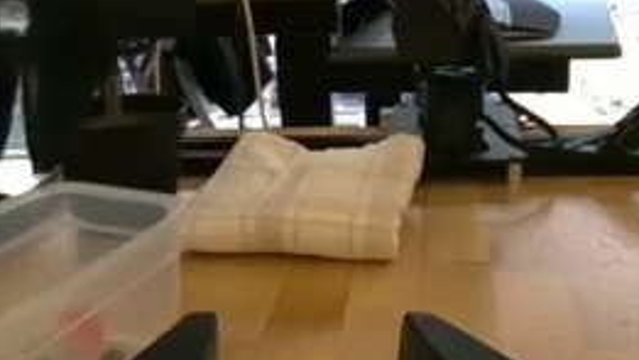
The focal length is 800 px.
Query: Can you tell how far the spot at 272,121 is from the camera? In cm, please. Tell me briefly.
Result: The spot at 272,121 sits about 113.4 cm away.
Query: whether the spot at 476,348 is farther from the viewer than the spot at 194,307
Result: No
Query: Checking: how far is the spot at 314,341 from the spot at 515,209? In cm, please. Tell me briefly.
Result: About 26.8 cm, straight-line.
